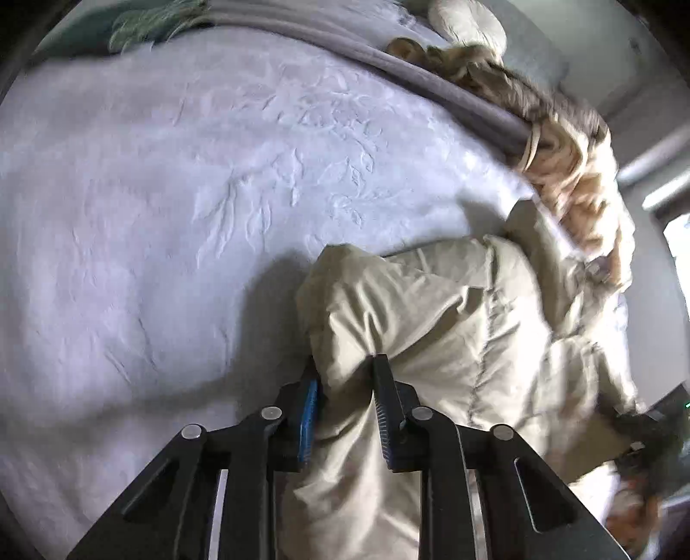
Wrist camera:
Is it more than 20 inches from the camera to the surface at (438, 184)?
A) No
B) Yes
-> A
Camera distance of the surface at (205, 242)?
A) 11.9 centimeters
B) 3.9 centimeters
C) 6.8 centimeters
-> A
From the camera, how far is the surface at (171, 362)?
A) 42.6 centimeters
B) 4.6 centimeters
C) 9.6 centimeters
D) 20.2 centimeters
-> C
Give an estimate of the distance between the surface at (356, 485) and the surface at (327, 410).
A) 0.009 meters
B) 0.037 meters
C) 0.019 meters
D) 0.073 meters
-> B
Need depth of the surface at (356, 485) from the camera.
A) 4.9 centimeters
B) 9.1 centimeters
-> B
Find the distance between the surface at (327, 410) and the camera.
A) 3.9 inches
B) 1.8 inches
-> A
